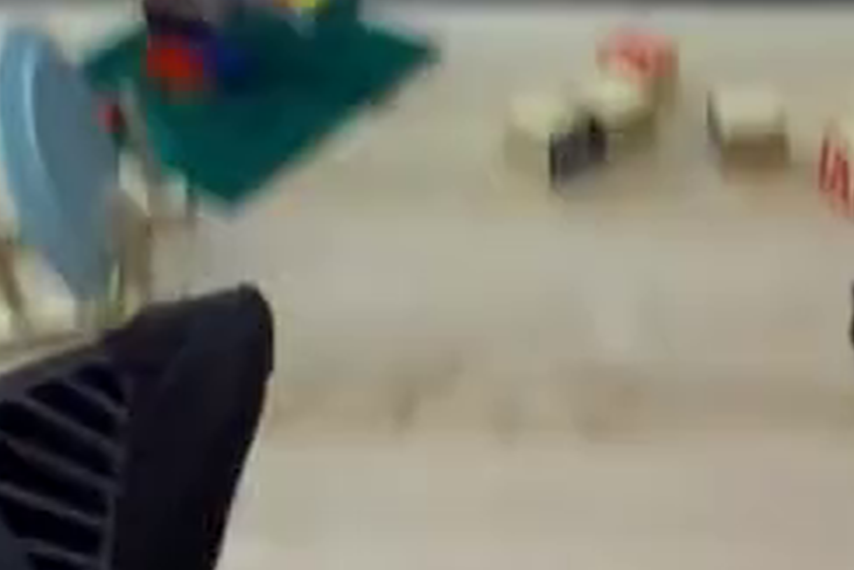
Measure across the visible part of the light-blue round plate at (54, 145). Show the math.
Actual size ≈ 10.3 cm
Edge pixels: (26, 30), (93, 298)
Size in pixels = √((93 − 26)² + (298 − 30)²) = 276 px
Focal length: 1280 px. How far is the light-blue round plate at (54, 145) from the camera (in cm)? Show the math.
Depth = focal length × actual size / size in pixels = 1280 × 10.3 / 276 = 47.8 cm
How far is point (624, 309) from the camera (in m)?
0.520
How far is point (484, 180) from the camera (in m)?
0.588
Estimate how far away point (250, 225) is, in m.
0.568
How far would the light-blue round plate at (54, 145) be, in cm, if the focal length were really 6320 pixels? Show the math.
Depth = focal length × actual size / size in pixels = 6320 × 10.3 / 276 = 235.9 cm
